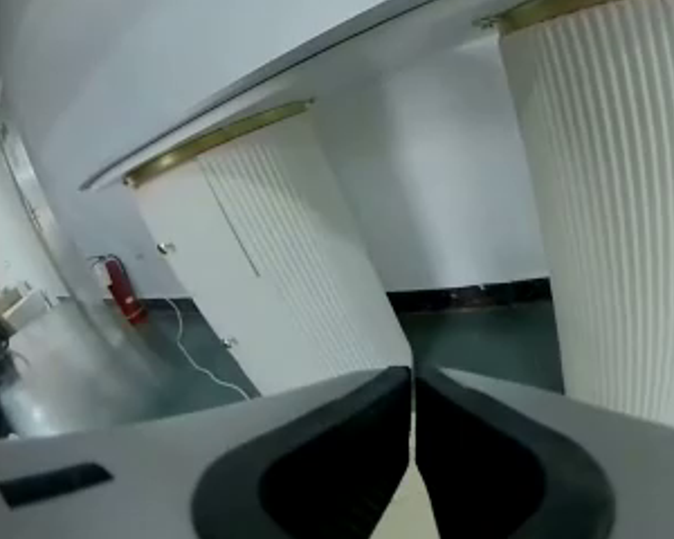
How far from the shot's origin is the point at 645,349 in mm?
311

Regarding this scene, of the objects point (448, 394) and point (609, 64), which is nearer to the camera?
point (448, 394)

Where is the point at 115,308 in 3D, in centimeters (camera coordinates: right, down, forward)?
(-168.9, 34.5, 251.9)

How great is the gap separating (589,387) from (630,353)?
12.7 centimetres

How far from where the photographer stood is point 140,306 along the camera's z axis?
2.073 metres

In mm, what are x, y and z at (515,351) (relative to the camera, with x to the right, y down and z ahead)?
(441, 225, 794)

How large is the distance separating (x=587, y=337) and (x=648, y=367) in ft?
0.292

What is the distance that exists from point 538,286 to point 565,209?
626 mm

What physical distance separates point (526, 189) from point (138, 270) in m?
2.069

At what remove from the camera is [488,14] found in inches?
8.97

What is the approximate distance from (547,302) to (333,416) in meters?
0.964

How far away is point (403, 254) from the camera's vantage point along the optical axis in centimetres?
100.1

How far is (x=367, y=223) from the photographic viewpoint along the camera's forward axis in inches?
39.16

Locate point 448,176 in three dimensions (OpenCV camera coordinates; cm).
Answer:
(27.5, -23.0, 79.1)

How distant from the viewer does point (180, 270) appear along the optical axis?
0.636 meters

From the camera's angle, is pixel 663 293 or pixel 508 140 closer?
pixel 663 293

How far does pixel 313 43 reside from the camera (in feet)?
0.847

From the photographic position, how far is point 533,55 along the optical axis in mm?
230

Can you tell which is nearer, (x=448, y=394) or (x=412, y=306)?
(x=448, y=394)

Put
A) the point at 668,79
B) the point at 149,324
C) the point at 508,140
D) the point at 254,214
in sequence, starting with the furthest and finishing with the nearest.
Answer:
the point at 149,324 > the point at 508,140 > the point at 254,214 > the point at 668,79

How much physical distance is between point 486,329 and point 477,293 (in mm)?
113

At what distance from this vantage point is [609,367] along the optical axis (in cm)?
37.2

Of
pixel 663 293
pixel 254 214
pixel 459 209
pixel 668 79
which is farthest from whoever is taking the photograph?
pixel 459 209
